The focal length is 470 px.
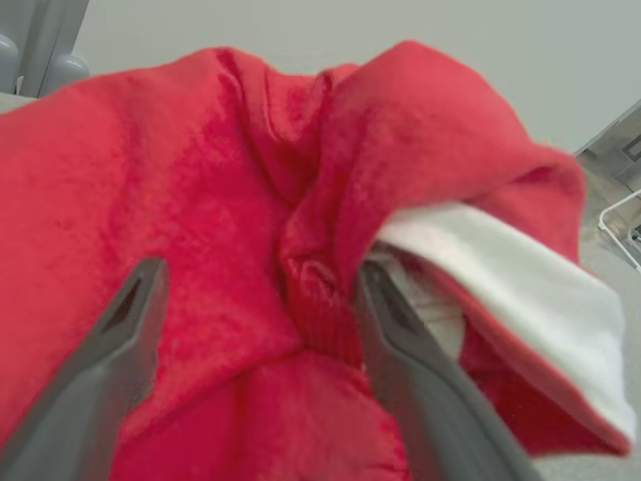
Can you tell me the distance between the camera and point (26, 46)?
1.419 ft

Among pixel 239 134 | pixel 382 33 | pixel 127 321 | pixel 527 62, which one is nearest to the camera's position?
pixel 127 321

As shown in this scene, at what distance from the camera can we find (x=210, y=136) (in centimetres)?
12.4

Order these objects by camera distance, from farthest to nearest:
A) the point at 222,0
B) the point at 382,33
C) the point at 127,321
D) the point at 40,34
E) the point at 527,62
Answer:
1. the point at 527,62
2. the point at 382,33
3. the point at 222,0
4. the point at 40,34
5. the point at 127,321

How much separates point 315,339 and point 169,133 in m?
0.067

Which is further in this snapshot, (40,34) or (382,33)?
(382,33)

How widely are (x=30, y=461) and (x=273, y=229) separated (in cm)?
8.4

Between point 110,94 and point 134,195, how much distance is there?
0.033m

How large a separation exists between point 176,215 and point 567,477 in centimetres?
27.4

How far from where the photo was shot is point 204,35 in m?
0.508

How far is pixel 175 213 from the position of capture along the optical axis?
0.116m

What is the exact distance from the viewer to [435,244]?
10.5cm

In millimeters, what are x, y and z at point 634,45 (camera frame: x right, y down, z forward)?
(512, -321, 836)

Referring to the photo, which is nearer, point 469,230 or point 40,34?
point 469,230

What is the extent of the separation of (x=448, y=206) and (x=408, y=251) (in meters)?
0.014

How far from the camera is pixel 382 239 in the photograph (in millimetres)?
106

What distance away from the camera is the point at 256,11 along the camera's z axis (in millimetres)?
513

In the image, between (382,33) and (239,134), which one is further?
(382,33)

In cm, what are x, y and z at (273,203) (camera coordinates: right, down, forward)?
(-1.3, -1.0, 13.1)

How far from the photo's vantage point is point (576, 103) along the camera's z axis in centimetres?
91.0

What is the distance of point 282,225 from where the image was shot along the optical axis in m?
0.130

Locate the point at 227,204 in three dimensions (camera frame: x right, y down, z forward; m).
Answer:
(-0.025, -0.010, 0.125)

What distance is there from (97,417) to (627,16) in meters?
0.938
